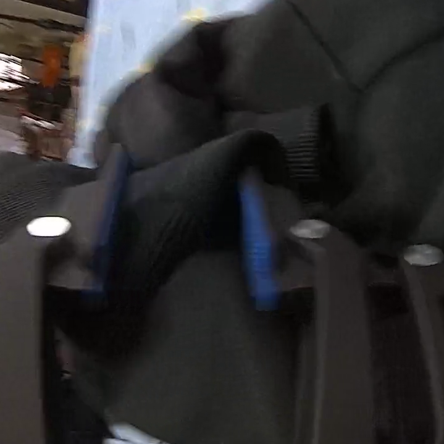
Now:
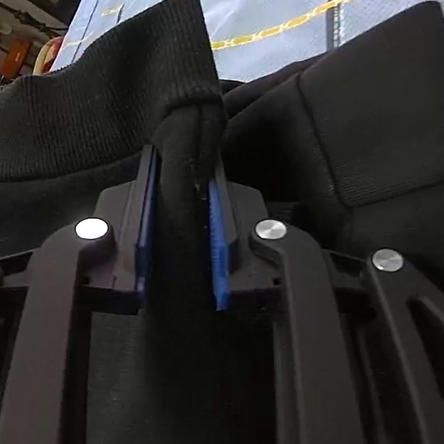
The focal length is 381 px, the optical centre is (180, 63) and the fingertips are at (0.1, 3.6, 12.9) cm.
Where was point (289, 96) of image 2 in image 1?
[283, 9]
